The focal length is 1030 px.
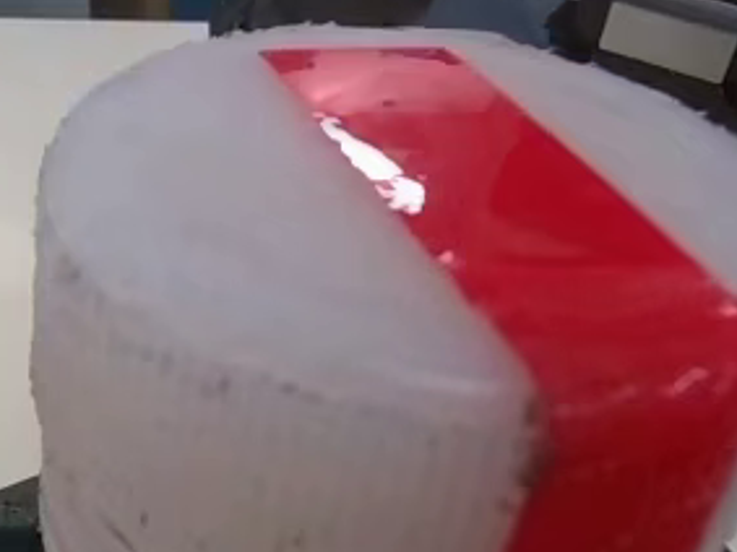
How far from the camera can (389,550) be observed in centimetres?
5.4

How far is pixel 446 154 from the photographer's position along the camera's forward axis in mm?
63

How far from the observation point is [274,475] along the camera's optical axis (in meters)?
0.054

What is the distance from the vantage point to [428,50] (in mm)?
69

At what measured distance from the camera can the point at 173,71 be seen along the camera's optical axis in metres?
0.067

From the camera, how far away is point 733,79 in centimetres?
15.8

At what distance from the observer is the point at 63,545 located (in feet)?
0.193

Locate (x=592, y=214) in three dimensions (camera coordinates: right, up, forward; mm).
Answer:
(13, 3, 63)

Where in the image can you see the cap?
[425, 339]

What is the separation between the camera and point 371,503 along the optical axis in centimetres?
5.4

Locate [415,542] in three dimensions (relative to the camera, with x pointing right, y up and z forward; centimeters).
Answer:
(0.3, -1.4, 5.5)
